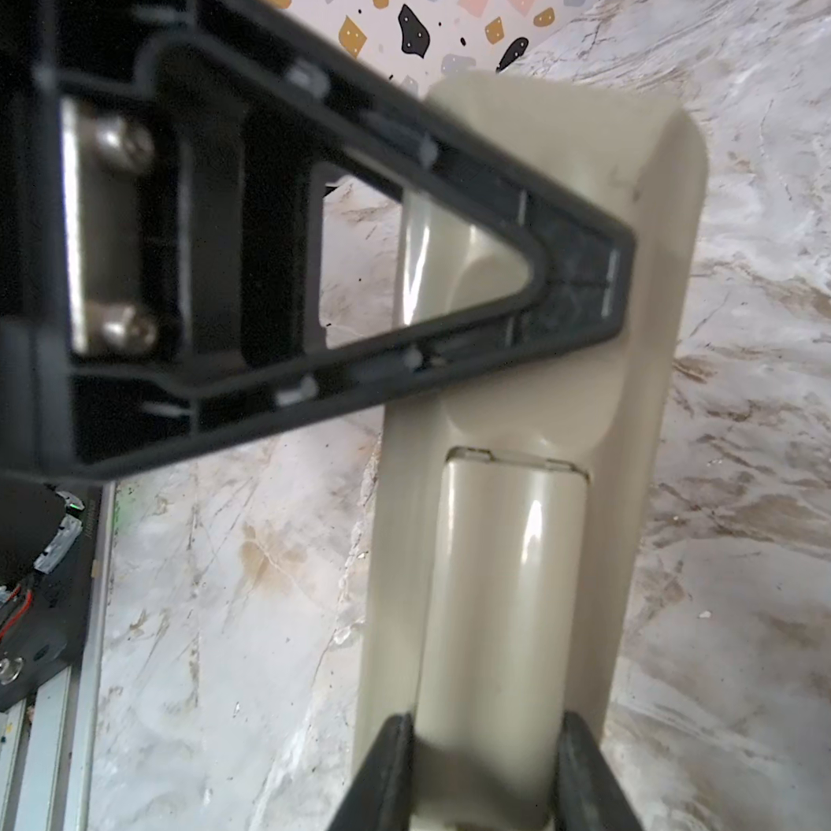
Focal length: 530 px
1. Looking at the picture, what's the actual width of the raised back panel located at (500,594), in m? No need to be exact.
0.02
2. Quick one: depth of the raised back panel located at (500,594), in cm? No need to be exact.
9
